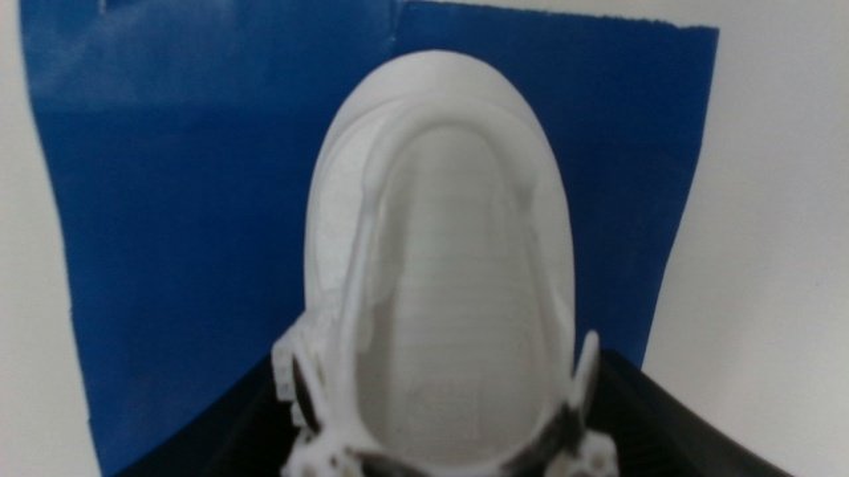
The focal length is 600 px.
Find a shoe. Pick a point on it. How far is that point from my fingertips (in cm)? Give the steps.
Where the fingertips would meet: pixel (452, 403), depth ≈ 11.9 cm
Shoe: pixel (434, 390), depth ≈ 10.7 cm
Forward = object depth - fingertip depth = 10.7 - 11.9 = -1.2 cm
Right of the fingertips ≈ -0.4 cm
Down from the fingertips ≈ -0.6 cm
Straight-line distance = sqrt(forward^2 + right^2 + down^2) = sqrt((-1.2)^2 + (-0.4)^2 + (-0.6)^2) = 1.4 cm
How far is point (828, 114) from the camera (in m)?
0.117
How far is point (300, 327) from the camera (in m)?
0.110
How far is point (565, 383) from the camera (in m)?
0.121
